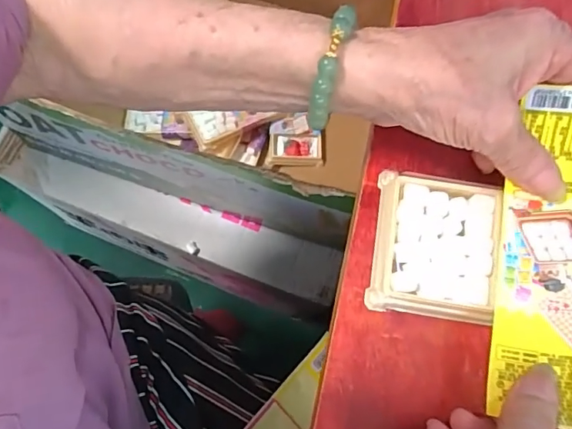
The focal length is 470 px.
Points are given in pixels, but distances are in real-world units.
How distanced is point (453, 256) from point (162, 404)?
25.7cm

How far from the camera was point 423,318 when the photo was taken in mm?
263

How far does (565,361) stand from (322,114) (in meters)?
0.166

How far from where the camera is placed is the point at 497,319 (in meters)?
0.243

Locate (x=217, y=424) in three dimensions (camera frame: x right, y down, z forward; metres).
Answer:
(-0.058, 0.176, 0.377)

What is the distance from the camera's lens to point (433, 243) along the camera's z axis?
267 mm

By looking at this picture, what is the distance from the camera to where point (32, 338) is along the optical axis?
0.232 m

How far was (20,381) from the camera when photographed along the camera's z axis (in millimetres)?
223

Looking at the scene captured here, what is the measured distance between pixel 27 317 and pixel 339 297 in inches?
6.59

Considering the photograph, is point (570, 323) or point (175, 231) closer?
point (570, 323)

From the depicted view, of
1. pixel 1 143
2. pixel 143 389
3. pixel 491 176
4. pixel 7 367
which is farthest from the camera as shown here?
pixel 1 143

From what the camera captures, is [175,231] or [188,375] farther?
[175,231]

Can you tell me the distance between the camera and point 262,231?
654mm

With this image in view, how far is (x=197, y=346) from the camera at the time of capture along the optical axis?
1.395ft

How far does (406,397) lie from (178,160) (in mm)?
313

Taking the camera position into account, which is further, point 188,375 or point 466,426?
point 188,375

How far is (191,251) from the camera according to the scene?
628 mm

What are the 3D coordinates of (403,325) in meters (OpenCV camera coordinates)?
(0.064, 0.062, 0.261)

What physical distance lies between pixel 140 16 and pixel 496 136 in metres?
0.181

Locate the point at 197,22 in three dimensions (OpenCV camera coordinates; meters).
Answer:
(-0.045, -0.095, 0.240)

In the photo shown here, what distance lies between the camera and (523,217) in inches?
10.10

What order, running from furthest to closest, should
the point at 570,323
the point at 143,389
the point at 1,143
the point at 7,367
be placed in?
the point at 1,143, the point at 143,389, the point at 570,323, the point at 7,367

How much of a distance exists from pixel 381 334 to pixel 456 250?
6.2 centimetres
